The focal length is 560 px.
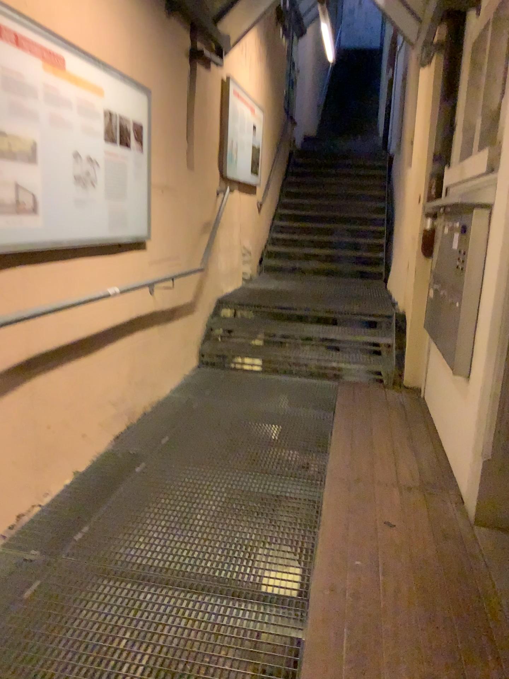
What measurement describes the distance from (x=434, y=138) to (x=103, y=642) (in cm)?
378

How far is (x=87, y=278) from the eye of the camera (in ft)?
9.25

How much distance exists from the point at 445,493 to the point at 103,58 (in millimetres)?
2781

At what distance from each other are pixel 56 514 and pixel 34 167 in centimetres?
146

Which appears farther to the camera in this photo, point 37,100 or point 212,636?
point 37,100

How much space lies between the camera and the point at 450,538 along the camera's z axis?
2.36m

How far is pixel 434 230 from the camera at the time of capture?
13.2ft

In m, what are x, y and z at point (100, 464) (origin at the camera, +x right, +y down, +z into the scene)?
(-0.78, 0.68, 2.88)

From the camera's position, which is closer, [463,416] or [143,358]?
[463,416]

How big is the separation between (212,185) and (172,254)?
109 cm

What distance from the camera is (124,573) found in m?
2.05

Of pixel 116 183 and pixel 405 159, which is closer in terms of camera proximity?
pixel 116 183

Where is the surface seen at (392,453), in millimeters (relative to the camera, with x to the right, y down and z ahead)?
(800, 700, 3230)

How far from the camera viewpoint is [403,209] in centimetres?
432

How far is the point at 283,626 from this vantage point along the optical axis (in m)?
1.83

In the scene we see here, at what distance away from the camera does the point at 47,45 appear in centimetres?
232

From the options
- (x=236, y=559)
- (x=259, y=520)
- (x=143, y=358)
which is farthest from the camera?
(x=143, y=358)

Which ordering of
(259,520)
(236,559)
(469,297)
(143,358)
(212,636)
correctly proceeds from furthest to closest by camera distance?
1. (143,358)
2. (469,297)
3. (259,520)
4. (236,559)
5. (212,636)

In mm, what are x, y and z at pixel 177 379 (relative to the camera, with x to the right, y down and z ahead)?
(-579, 361, 4281)

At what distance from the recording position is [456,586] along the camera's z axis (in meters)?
2.06

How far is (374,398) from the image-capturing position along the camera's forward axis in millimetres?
4199

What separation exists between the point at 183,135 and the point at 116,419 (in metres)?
2.25

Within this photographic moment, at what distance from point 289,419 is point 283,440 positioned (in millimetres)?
359
